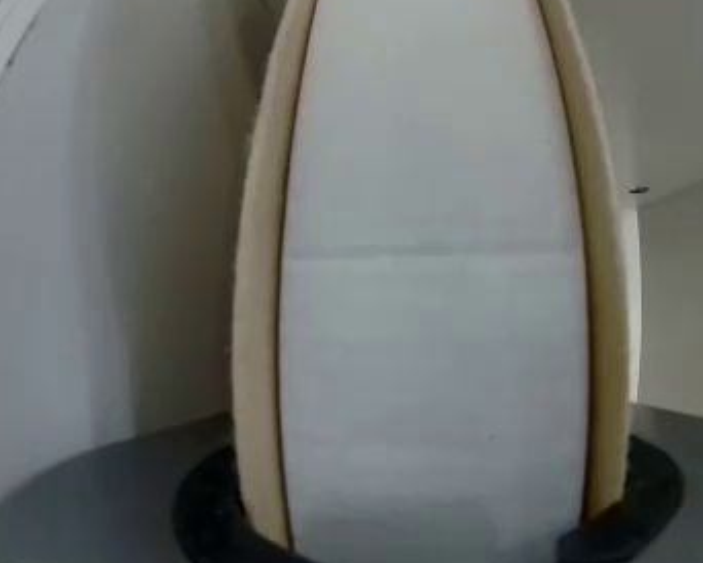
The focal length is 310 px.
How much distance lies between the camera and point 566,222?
6.3 cm

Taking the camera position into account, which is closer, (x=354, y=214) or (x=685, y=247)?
(x=354, y=214)

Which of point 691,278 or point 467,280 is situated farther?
point 691,278

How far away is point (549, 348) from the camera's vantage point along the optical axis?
6.1 cm

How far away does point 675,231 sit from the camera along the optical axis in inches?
5.94

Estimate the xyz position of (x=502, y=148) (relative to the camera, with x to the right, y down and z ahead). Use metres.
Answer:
(0.038, -0.034, 0.068)

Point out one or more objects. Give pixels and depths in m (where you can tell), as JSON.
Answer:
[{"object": "narrow shelf", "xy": [70, 253]}, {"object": "book", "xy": [430, 233], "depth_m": 0.070}]

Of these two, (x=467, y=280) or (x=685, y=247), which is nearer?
(x=467, y=280)

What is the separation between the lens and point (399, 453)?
0.07 metres

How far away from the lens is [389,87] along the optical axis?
7.6 centimetres

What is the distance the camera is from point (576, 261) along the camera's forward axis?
62 mm

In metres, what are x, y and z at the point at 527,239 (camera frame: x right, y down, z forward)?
(0.041, -0.009, 0.065)

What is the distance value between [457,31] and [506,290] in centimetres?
8.1

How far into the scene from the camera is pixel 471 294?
0.07 m

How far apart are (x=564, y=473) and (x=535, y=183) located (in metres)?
0.07

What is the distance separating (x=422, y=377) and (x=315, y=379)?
0.080ft

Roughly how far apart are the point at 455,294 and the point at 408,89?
58 mm

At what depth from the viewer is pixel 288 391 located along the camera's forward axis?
7.4 centimetres
